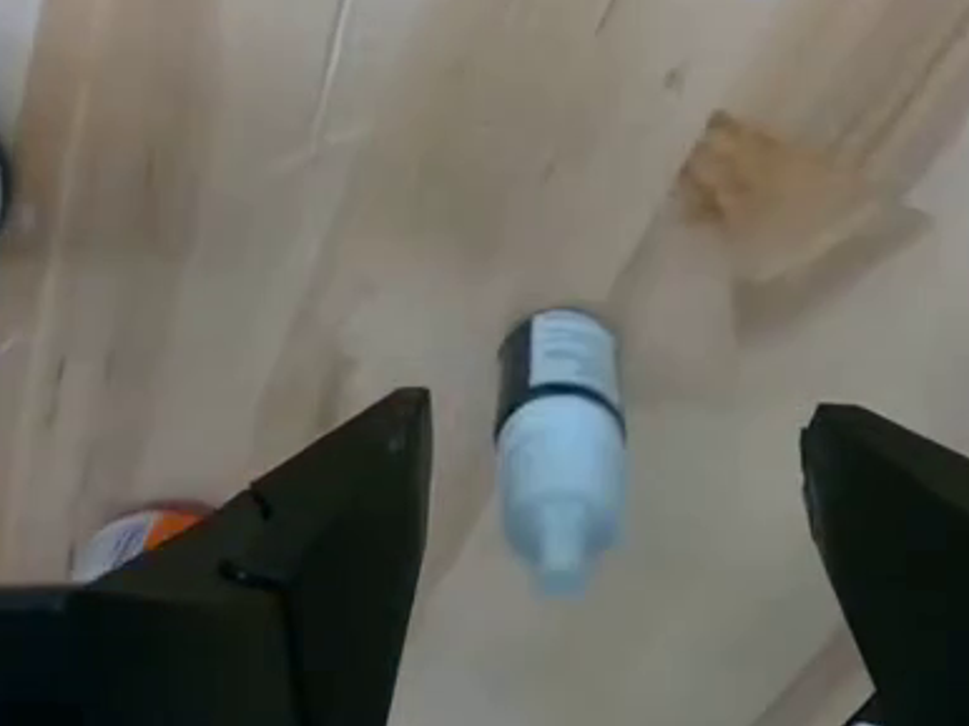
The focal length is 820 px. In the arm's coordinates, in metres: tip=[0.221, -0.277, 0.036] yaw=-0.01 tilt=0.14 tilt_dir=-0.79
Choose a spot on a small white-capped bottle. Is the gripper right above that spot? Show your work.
Small white-capped bottle: at (558, 425)
Spot straight below the gripper: (625, 423)
Error right in the picture ≈ -0.009 m
Error up in the picture ≈ 0.002 m
Picture right, in the arm's axes = (cos(yaw), sin(yaw)) = (cos(-0.01), sin(-0.01)) = (1.000, -0.010)
Picture up, in the arm's axes = (-sin(yaw), cos(yaw)) = (0.010, 1.000)
Move = error right × picture right + error up × picture up = -0.009 × (1.000, -0.010) + 0.002 × (0.010, 1.000) = (-0.009, 0.002) m
Goal = tip + move = (0.221, -0.277) + (-0.009, 0.002) = (0.212, -0.275) m
Length of the move = √((-0.009)² + 0.002²) = 0.009 m
Lined up (within 0.02 m)? 0.009 < 0.02, so yes
